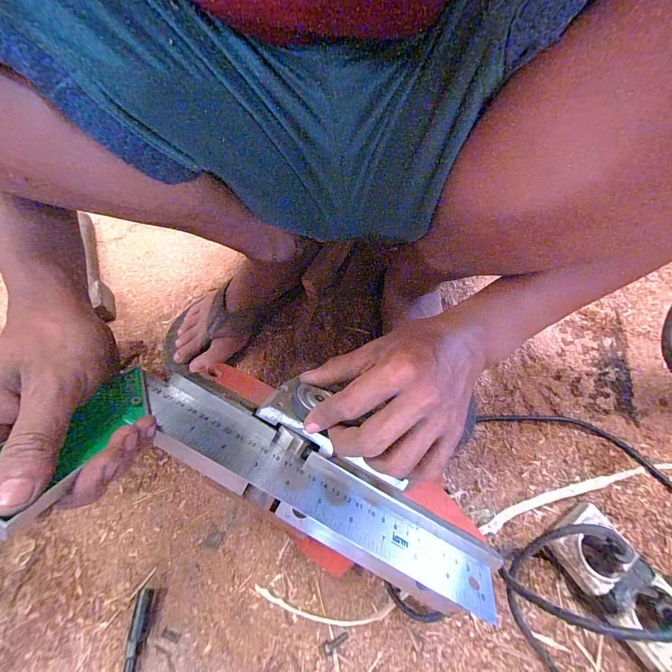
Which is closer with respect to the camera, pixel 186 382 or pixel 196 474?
pixel 186 382

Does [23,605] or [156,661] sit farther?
[23,605]

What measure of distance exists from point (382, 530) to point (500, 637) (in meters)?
0.195

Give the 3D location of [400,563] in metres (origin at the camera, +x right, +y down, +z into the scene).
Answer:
(0.045, 0.157, 0.242)

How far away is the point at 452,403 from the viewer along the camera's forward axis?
24.4cm

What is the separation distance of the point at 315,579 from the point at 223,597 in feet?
0.290

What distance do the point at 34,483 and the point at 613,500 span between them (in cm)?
50.3

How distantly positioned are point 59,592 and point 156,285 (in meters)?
0.399

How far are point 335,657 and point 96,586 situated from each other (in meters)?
0.247

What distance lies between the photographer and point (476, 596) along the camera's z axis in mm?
246

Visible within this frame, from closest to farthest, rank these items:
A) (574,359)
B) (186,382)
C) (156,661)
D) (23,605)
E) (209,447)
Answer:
1. (209,447)
2. (186,382)
3. (156,661)
4. (23,605)
5. (574,359)

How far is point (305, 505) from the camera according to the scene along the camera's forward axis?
24.3 centimetres

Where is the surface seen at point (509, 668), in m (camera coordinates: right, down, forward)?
(0.156, 0.299, 0.313)

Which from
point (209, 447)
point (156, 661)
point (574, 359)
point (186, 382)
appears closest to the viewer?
point (209, 447)

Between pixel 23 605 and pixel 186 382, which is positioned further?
pixel 23 605

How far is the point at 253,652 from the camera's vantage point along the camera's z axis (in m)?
0.323

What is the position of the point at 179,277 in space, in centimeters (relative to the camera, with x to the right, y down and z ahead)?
(-25.2, -9.4, 58.1)

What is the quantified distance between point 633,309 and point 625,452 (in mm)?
231

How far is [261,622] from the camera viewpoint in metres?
0.334

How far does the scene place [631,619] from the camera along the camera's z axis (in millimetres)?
296

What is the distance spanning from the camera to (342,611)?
1.110ft

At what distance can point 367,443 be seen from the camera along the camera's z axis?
0.731ft

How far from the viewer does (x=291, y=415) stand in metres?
0.270
